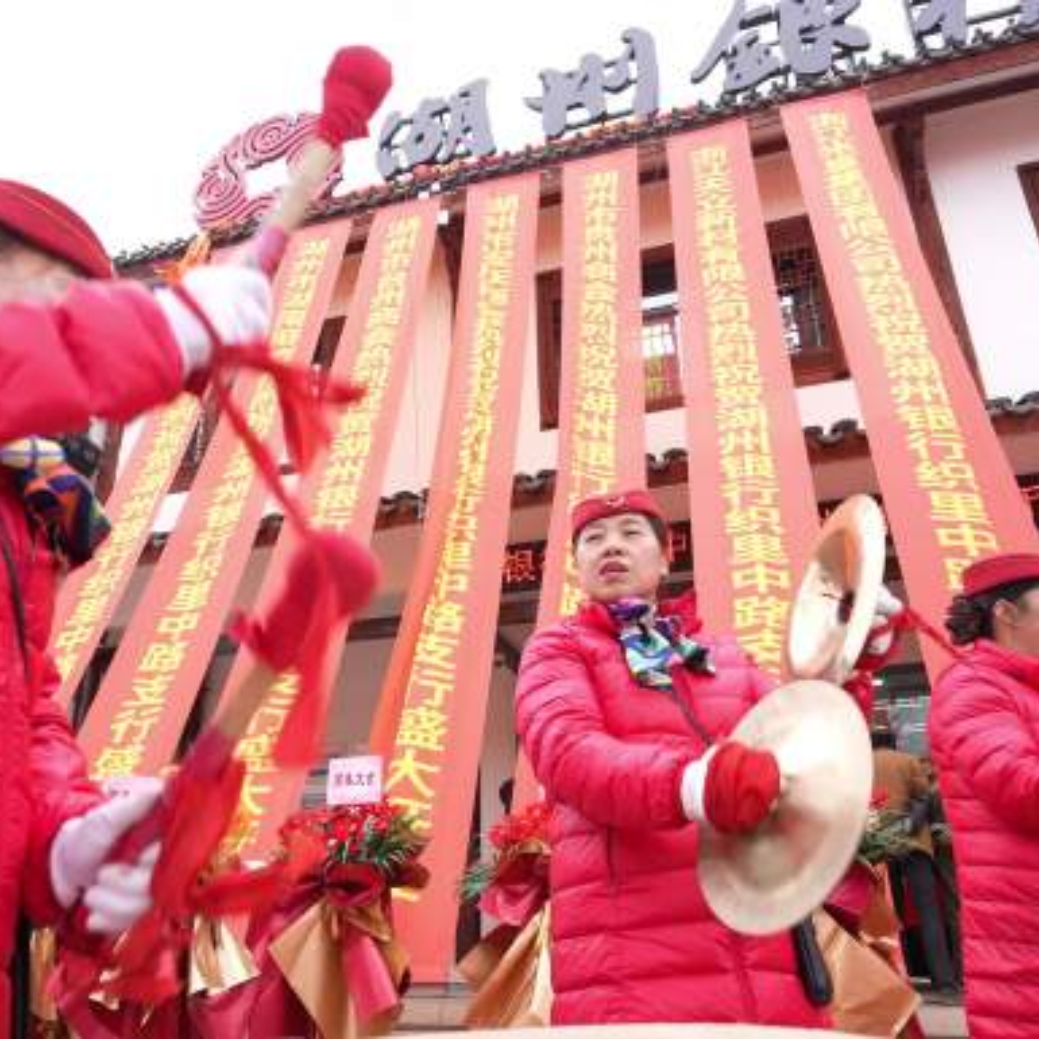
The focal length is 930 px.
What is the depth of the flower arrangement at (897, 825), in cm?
331.2
